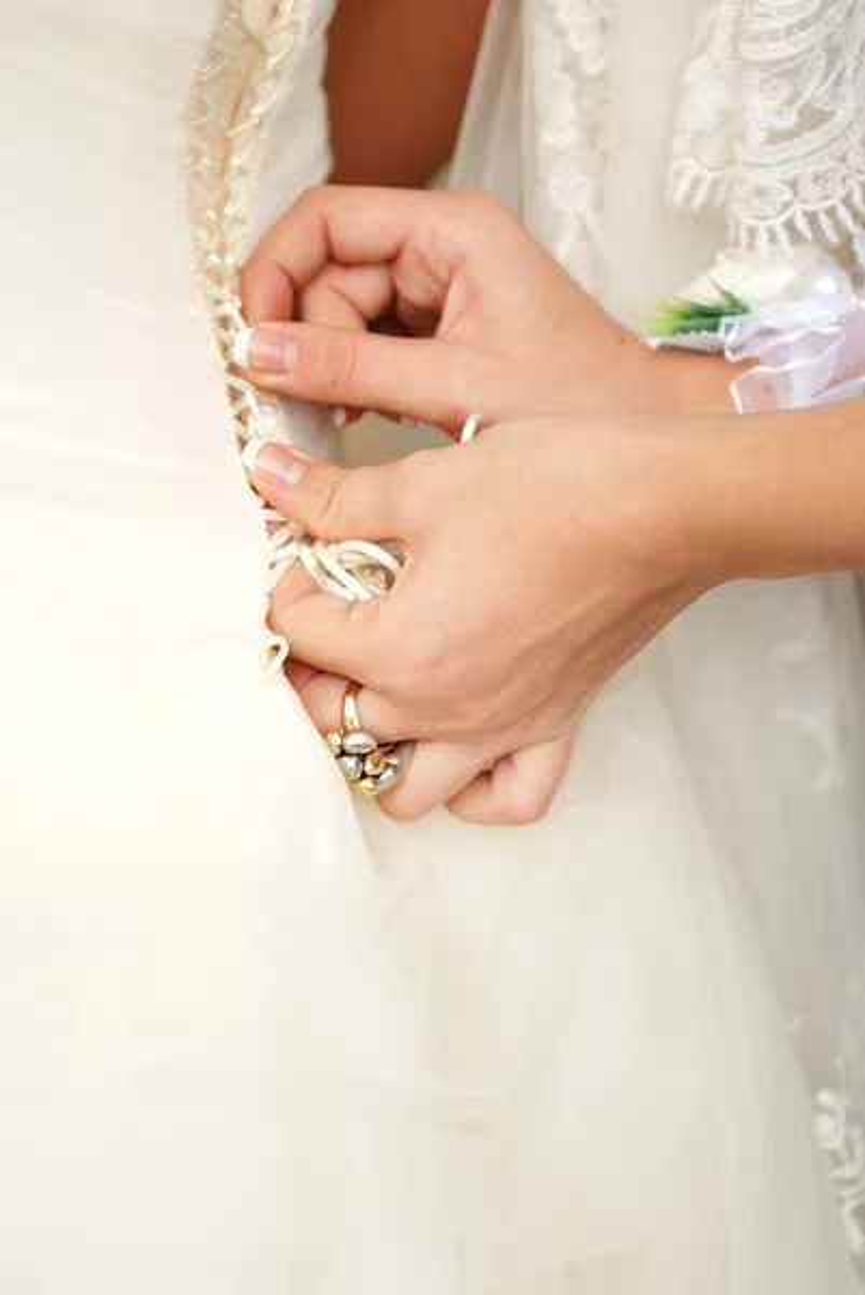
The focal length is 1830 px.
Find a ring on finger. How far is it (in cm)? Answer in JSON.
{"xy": [363, 752], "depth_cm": 46.8}
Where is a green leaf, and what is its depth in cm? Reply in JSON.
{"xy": [695, 314], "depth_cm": 51.9}
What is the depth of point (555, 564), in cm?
46.0
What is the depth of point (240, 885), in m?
0.423
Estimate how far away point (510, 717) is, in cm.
48.3
